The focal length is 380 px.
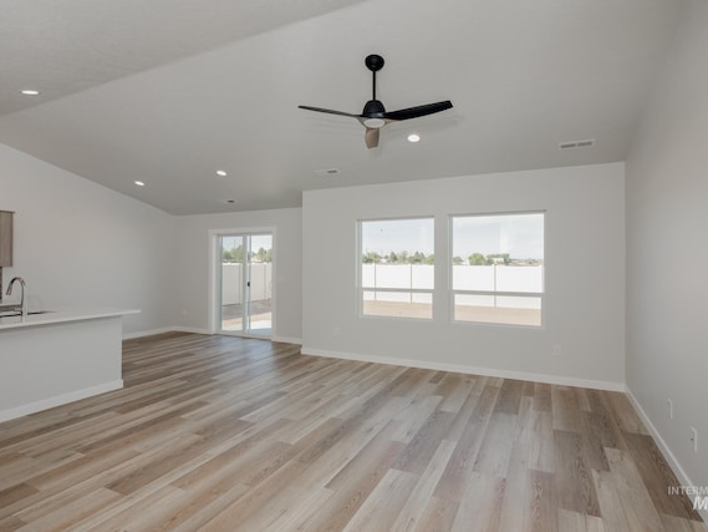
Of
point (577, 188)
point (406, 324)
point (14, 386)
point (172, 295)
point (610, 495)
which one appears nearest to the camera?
point (610, 495)

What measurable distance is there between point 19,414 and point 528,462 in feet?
15.2

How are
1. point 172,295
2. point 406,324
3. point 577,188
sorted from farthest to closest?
point 172,295, point 406,324, point 577,188

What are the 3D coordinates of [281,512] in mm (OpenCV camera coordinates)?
(-426, 1458, 2235)

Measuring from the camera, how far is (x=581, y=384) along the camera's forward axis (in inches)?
177

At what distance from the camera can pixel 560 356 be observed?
4.62 meters

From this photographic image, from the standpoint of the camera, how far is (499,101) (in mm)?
3552

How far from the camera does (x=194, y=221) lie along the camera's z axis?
27.2 ft

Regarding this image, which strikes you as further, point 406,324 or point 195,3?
point 406,324

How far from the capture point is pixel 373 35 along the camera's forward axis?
2.89 meters

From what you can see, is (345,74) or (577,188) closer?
(345,74)

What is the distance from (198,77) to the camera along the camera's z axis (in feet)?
12.0

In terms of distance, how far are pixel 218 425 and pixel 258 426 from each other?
369mm

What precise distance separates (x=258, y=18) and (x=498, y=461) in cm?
374

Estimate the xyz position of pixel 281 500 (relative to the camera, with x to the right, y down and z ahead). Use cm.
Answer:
(-45, 146, 236)

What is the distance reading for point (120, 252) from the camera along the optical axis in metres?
7.45

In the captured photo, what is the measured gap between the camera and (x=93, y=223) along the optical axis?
7.01m

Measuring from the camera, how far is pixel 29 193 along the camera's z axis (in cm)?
608

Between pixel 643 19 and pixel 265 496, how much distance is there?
406cm

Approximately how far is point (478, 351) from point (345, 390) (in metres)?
1.92

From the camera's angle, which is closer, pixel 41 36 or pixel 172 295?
pixel 41 36

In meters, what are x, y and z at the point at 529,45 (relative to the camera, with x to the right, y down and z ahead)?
(1.35, -1.69, 2.86)

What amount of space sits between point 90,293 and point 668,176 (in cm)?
839
